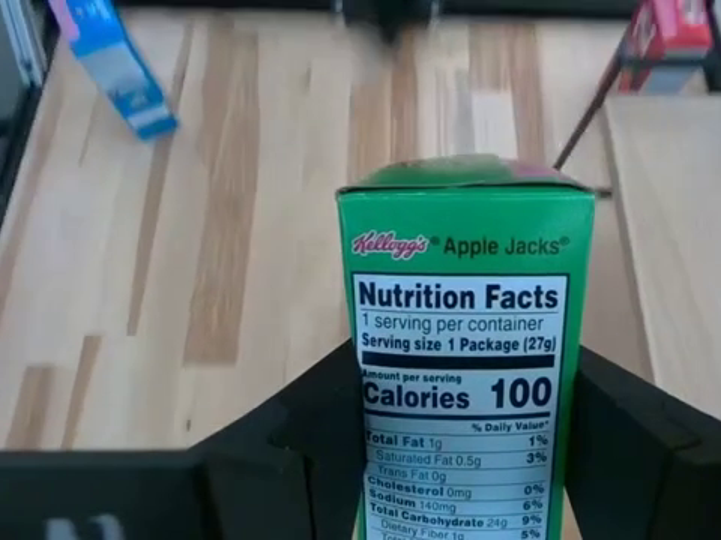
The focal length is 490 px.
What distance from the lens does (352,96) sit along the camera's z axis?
0.530 meters

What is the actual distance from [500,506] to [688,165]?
32.7 cm

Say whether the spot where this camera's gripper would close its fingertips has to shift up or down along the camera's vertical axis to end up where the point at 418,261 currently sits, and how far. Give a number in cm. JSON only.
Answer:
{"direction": "up", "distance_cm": 2.1}

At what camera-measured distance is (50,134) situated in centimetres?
52.7

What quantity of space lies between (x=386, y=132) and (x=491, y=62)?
15.5 centimetres

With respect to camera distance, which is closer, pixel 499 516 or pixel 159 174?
pixel 499 516

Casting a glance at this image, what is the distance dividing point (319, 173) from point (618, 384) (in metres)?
0.446

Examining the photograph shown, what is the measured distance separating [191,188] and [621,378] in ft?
1.574

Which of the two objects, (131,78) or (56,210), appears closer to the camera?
(131,78)

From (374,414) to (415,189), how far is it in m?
0.042

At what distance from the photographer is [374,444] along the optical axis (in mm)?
93

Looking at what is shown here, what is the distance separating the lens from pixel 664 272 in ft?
0.958

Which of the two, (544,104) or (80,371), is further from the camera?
(544,104)

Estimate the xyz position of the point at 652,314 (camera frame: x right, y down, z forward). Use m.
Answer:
(0.181, 0.027, 0.283)

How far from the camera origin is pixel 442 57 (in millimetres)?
545

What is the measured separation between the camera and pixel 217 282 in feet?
1.515

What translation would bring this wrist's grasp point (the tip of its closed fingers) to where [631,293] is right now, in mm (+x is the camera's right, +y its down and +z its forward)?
(152, -5, 189)

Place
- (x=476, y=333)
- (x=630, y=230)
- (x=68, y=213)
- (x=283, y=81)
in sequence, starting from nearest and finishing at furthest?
(x=476, y=333), (x=630, y=230), (x=68, y=213), (x=283, y=81)

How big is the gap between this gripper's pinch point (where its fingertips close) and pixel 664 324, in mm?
239

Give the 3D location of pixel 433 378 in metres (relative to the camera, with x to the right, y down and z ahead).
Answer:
(0.013, 0.020, 0.087)

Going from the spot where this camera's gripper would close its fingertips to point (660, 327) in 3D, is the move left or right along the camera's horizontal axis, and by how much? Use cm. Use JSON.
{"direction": "right", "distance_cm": 16.2}

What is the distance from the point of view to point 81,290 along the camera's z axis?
0.465 m

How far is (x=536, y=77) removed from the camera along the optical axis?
53.2cm

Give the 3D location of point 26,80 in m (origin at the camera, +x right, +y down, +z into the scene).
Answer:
(-0.351, -0.201, 0.550)

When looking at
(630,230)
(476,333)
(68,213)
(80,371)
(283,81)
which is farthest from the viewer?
(283,81)

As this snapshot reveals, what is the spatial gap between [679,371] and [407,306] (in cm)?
26.4

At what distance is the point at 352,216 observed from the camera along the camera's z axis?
8.6 cm
